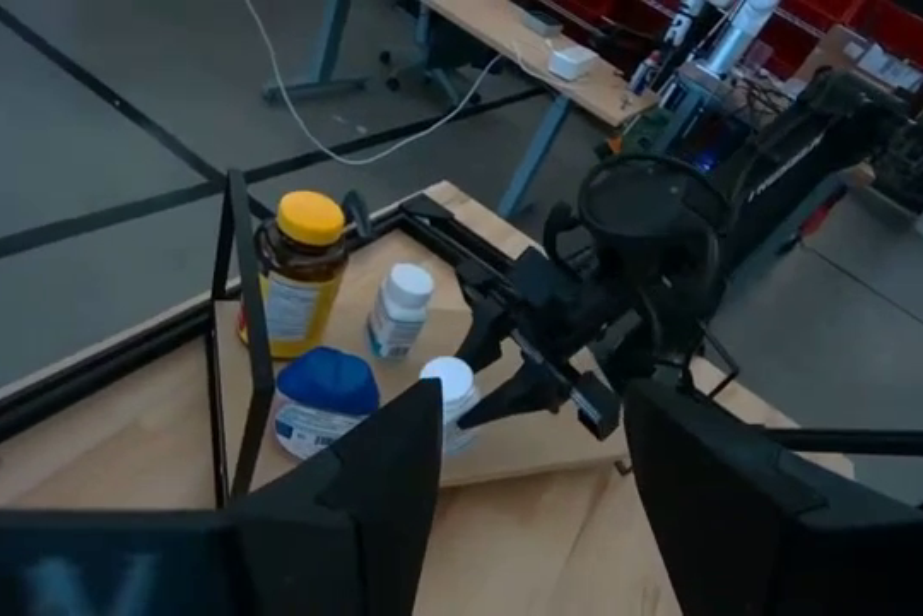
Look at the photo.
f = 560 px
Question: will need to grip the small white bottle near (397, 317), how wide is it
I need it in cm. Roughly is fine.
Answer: roughly 5 centimetres

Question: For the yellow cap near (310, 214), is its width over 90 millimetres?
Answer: no

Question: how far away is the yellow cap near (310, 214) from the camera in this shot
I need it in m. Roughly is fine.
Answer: roughly 0.41 metres

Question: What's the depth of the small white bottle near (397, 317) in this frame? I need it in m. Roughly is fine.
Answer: roughly 0.48 metres

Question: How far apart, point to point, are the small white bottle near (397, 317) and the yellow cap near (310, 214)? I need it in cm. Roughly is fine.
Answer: roughly 12 centimetres

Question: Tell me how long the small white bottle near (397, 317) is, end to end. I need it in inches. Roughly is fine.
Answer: roughly 3 inches

